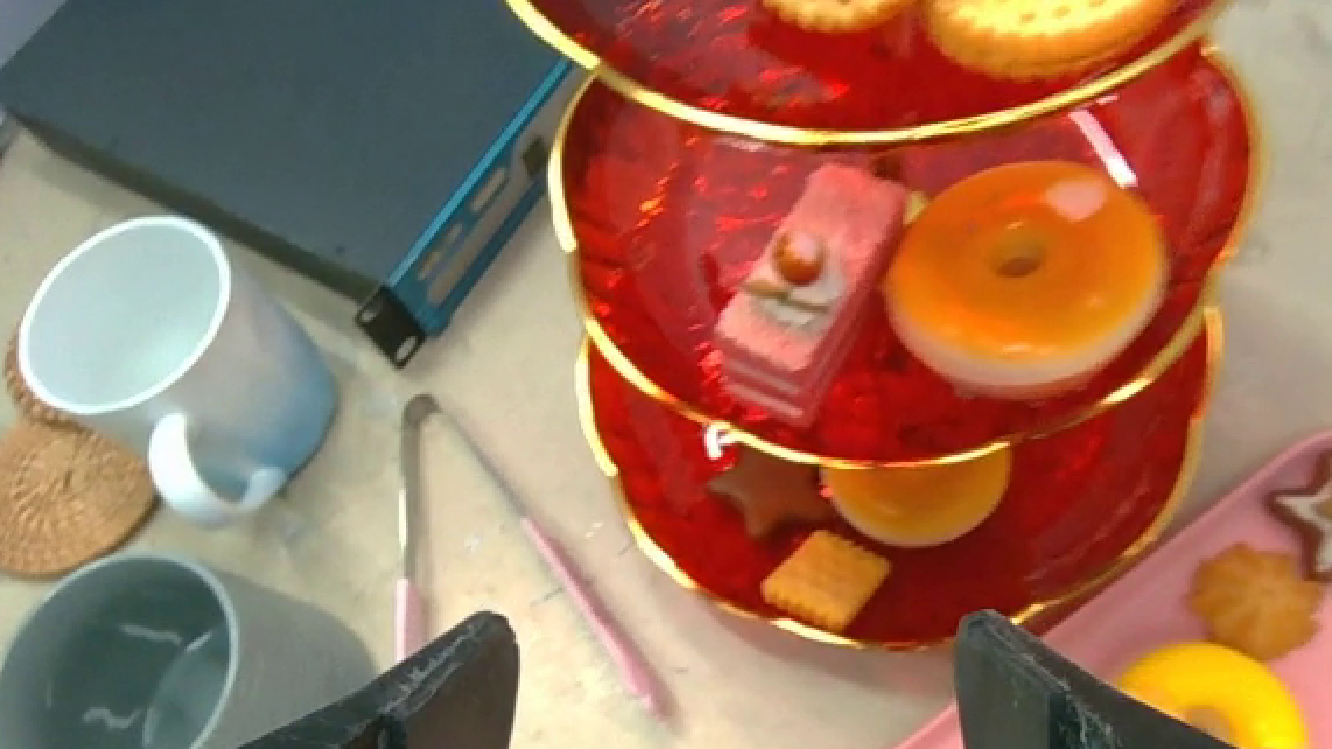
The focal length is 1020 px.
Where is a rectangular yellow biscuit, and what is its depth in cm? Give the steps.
Position in the image: (824, 582)
Opposite edges: (784, 560), (867, 601)
Apparent span = √((867 - 784)² + (601 - 560)²) = 93 px
True span ≈ 3.4 cm
Distance from the camera = focal length × true span / apparent span = 1020 × 3.4 / 93 = 37.3 cm
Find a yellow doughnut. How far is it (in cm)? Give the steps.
Position in the image: (1025, 281)
Opposite edges: (934, 367), (1117, 184)
Apparent span = √((1117 - 934)² + (367 - 184)²) = 259 px
True span ≈ 6.7 cm
Distance from the camera = focal length × true span / apparent span = 1020 × 6.7 / 259 = 26.4 cm
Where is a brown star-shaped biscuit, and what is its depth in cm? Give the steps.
Position in the image: (770, 488)
Opposite edges: (737, 452), (801, 524)
Apparent span = √((801 - 737)² + (524 - 452)²) = 96 px
True span ≈ 3.9 cm
Distance from the camera = focal length × true span / apparent span = 1020 × 3.9 / 96 = 41.4 cm
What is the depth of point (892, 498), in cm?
36.3
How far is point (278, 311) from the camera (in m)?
0.415
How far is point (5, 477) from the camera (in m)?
0.467
